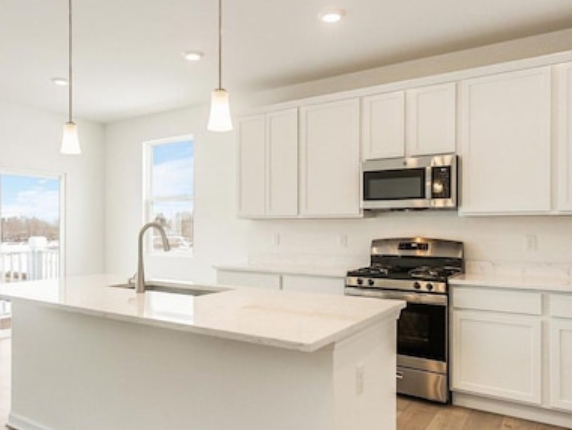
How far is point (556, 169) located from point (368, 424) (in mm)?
2286

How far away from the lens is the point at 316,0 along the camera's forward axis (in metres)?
3.01

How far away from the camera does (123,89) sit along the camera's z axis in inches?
185

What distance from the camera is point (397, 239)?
4.03 meters

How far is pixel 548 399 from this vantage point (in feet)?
10.1

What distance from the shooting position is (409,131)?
3809mm

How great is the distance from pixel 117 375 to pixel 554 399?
268 centimetres

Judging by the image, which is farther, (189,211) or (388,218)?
(189,211)

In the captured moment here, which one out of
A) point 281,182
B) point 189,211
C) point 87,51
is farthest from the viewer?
point 189,211

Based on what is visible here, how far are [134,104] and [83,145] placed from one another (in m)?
1.19

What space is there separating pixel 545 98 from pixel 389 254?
1570 mm

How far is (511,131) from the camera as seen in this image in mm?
3445

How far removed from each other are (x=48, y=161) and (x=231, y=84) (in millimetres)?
2549

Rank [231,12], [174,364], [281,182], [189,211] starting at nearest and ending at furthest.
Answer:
[174,364], [231,12], [281,182], [189,211]

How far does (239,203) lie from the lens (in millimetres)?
4642

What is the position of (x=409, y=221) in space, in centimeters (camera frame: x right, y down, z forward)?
(103, 7, 408)

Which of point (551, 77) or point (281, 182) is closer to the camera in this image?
point (551, 77)

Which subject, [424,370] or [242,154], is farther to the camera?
[242,154]

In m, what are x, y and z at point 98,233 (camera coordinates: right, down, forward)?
(-2.58, 0.26, 6.19)

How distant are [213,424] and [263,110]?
3.15 meters

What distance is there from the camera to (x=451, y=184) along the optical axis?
359 centimetres

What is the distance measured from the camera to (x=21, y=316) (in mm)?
2758

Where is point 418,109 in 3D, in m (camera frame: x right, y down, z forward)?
(1.01, -0.81, 3.78)
